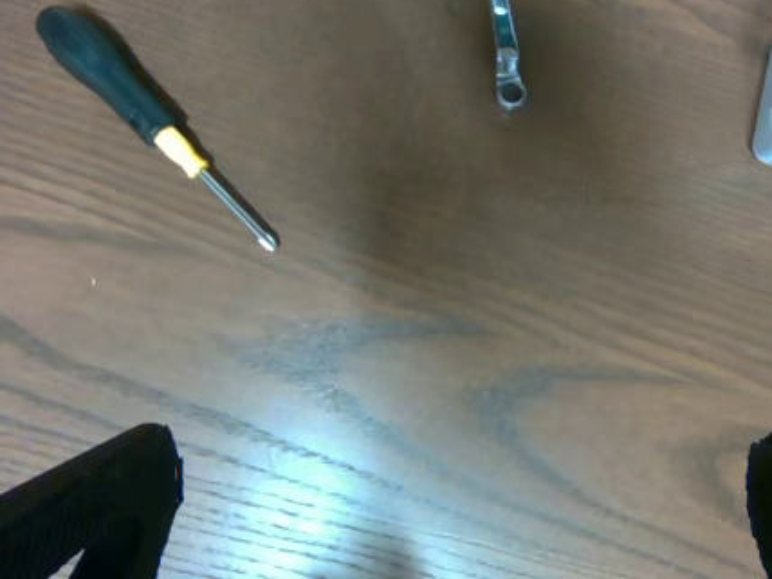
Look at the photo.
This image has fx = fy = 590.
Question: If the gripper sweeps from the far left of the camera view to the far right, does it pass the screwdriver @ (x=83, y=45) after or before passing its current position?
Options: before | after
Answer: before

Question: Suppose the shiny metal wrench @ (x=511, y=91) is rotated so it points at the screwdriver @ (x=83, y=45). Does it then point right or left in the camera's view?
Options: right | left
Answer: left

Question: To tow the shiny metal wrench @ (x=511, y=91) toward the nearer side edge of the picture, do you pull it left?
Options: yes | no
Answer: no

